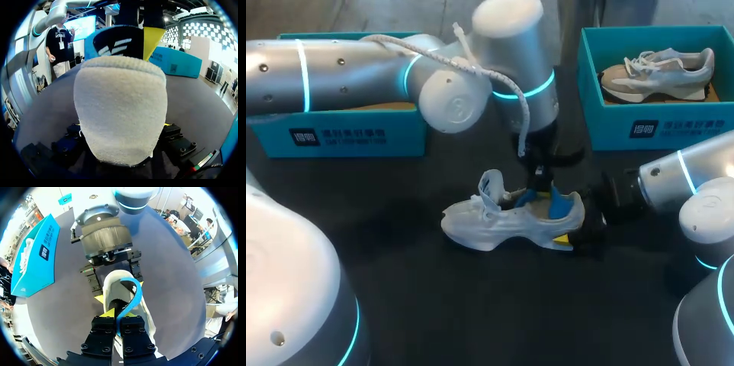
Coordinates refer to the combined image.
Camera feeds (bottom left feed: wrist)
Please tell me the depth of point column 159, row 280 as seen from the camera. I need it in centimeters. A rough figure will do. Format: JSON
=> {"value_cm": 23}
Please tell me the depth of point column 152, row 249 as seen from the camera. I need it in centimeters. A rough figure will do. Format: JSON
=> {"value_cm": 26}
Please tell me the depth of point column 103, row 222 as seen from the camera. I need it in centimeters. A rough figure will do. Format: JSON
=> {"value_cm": 10}
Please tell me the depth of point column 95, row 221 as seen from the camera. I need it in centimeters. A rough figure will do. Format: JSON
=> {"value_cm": 10}
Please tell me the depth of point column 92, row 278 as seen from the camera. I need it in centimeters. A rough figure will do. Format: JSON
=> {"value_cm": 16}
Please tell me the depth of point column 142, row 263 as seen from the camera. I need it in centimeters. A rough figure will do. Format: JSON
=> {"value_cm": 25}
